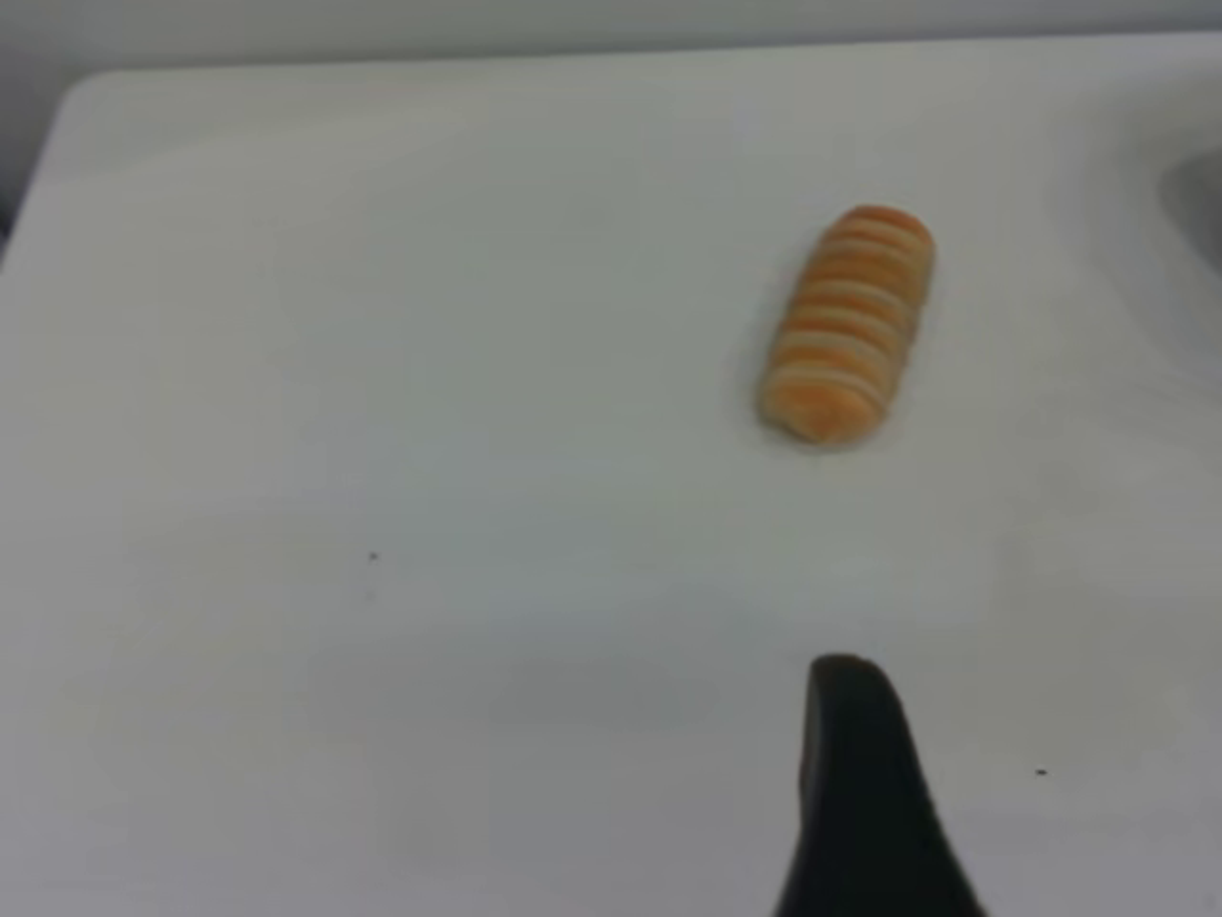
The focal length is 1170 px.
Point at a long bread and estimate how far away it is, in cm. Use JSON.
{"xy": [846, 325], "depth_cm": 56.1}
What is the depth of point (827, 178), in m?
0.674
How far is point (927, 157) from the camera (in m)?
0.683
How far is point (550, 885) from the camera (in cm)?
45.3
